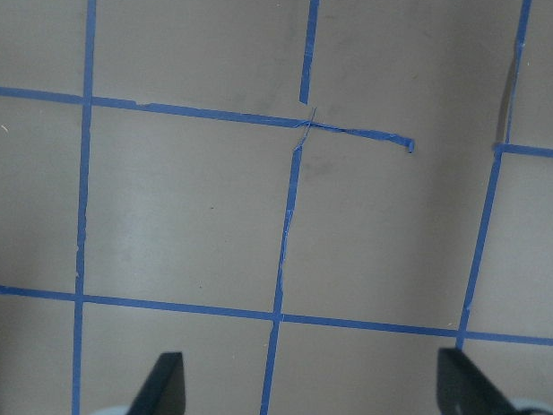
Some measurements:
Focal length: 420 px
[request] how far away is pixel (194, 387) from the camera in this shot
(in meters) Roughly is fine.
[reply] 0.54
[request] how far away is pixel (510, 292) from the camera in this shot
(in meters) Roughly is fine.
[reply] 0.52
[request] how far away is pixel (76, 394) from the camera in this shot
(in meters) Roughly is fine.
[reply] 0.53
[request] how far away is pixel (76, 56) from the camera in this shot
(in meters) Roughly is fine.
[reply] 0.46
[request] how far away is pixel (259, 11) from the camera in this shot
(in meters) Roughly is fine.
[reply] 0.46
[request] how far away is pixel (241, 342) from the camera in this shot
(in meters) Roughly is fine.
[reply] 0.53
